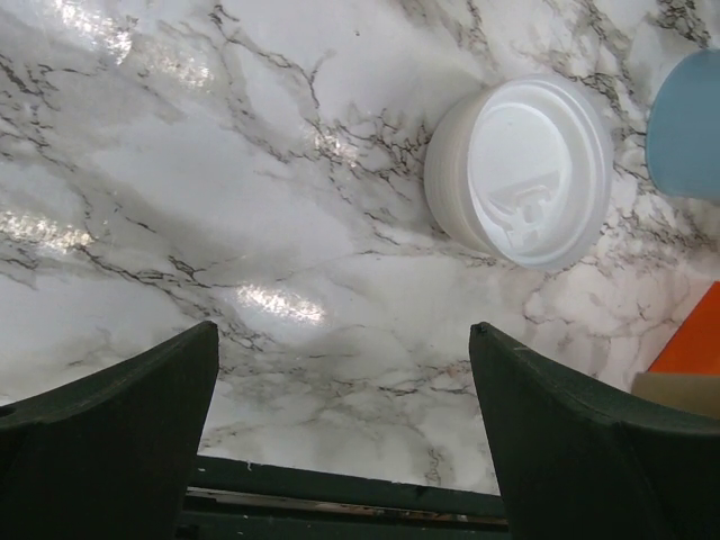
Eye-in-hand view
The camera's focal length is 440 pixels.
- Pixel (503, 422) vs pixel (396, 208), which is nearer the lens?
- pixel (503, 422)
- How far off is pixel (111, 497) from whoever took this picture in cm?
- about 8.5 cm
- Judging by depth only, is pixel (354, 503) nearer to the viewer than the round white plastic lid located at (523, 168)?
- no
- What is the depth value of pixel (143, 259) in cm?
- about 20.8 cm
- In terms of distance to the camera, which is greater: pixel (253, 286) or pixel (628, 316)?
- pixel (628, 316)
